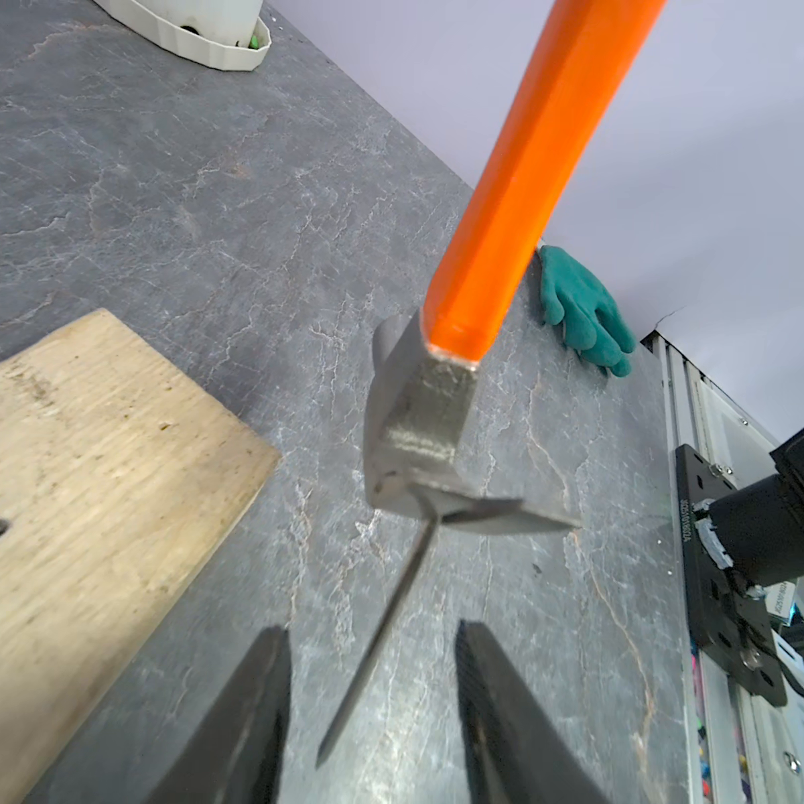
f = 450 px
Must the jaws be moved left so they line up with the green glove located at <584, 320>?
no
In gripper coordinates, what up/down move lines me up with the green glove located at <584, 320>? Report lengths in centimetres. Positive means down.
3.8
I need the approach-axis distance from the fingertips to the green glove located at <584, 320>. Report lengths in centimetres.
32.7
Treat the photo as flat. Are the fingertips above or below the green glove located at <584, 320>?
below
